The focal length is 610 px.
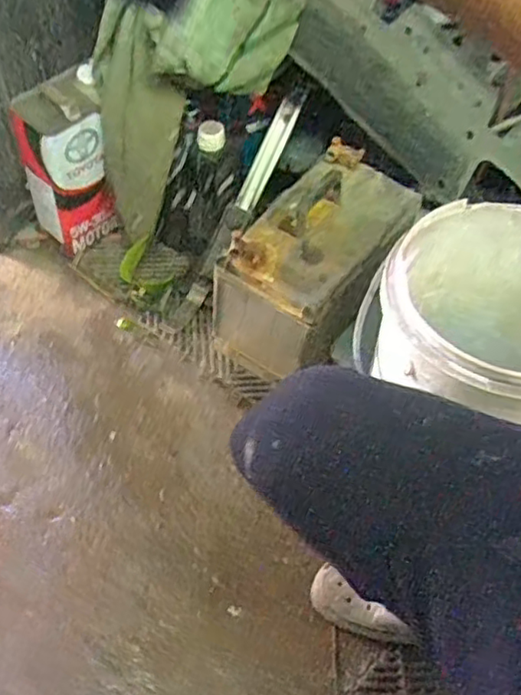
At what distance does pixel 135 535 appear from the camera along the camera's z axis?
845 millimetres

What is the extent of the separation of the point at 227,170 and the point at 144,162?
0.445 feet

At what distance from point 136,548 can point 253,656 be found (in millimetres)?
225

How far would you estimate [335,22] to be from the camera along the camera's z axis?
0.95m

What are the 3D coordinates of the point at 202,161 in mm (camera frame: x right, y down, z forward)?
(-94, -272, 1024)

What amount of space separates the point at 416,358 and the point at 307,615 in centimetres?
37.4

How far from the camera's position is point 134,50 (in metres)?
0.94

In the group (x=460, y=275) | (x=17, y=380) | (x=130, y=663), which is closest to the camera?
(x=130, y=663)

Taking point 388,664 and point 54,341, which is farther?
point 54,341

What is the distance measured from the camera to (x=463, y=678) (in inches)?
28.47

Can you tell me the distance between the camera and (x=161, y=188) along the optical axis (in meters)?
1.06

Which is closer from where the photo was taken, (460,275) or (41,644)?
(41,644)

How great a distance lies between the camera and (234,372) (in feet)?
3.30

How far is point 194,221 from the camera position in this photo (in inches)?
42.52

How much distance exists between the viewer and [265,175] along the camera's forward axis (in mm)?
1104

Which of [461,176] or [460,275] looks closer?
[460,275]

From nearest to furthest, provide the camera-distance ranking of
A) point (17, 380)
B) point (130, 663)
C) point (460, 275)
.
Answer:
1. point (130, 663)
2. point (460, 275)
3. point (17, 380)

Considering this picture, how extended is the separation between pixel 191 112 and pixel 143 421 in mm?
457

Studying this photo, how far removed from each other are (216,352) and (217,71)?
38.4 cm

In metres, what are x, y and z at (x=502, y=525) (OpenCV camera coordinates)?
(0.225, 0.169, 0.573)

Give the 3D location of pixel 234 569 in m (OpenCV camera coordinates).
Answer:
(-0.037, 0.316, 0.828)

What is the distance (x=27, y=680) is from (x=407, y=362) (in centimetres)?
61.9

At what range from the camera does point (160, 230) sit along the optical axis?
1.10m
